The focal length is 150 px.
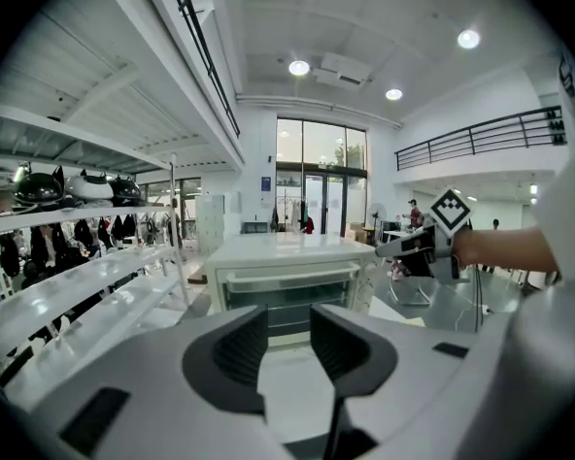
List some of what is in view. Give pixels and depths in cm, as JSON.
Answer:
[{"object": "pale handle", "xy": [289, 274], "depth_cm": 31.3}]

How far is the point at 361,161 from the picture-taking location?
494.0 cm

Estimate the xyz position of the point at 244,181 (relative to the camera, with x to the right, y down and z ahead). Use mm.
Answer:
(-1317, -1473, 4275)

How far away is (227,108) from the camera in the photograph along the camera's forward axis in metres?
2.76

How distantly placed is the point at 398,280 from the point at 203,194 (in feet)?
17.35

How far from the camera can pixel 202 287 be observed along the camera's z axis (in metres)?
2.31

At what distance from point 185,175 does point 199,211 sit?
4.664ft

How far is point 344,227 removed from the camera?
5157 millimetres

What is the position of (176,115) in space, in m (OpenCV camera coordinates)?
(-1.684, -1.745, 1.580)

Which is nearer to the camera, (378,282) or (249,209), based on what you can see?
(378,282)

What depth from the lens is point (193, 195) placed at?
4.29 metres

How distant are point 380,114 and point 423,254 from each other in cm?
666.5

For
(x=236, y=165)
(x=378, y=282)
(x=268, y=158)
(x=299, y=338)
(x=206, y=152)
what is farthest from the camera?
(x=268, y=158)

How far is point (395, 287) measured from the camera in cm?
184.2

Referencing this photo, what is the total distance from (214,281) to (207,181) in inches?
187.38

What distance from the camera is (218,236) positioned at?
4.00m

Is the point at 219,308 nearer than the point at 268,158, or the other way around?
the point at 219,308

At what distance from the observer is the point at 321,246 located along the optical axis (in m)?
0.39
